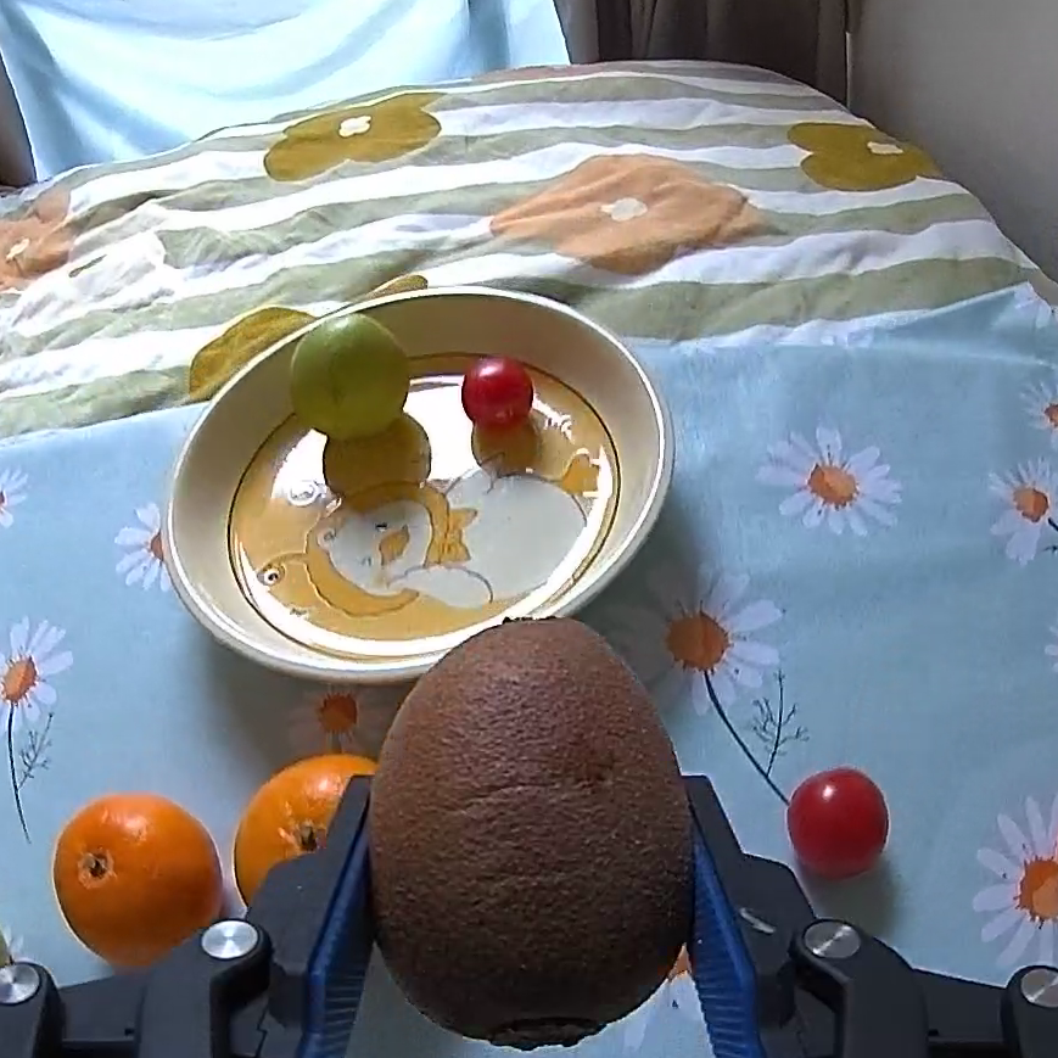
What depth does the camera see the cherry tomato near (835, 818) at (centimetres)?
19.6
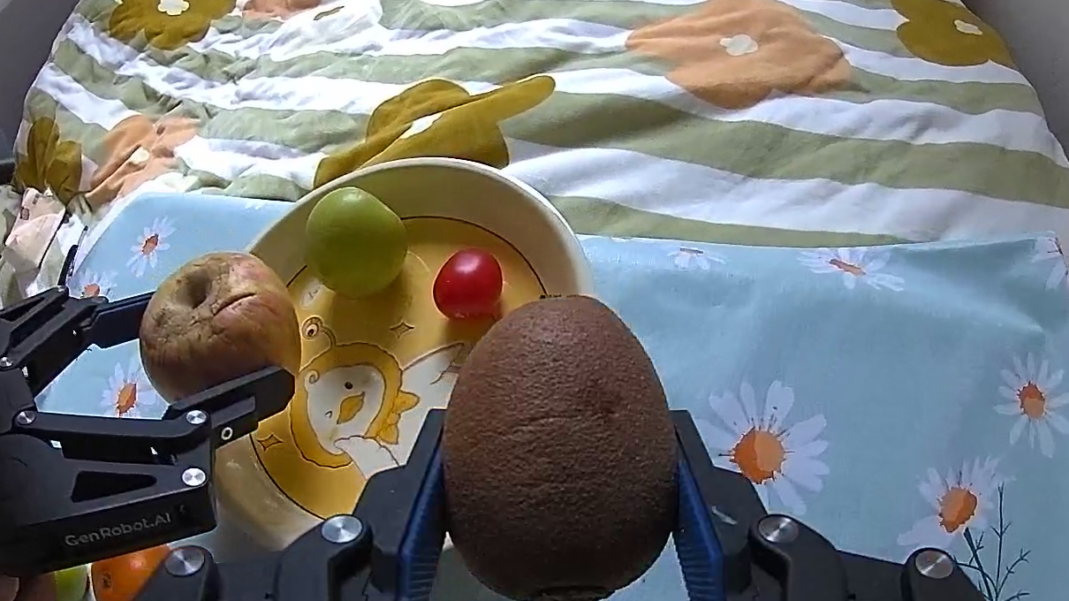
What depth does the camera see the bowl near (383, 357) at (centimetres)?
24.6
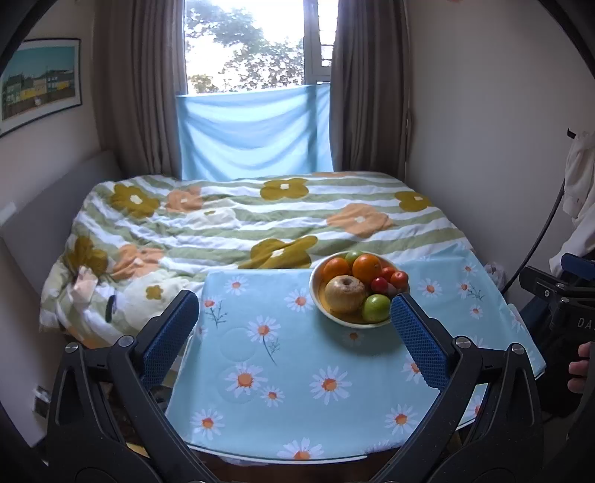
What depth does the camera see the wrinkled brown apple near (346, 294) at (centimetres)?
36.4
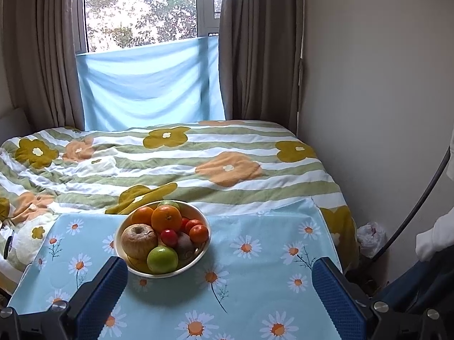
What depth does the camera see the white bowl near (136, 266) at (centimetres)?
39.2
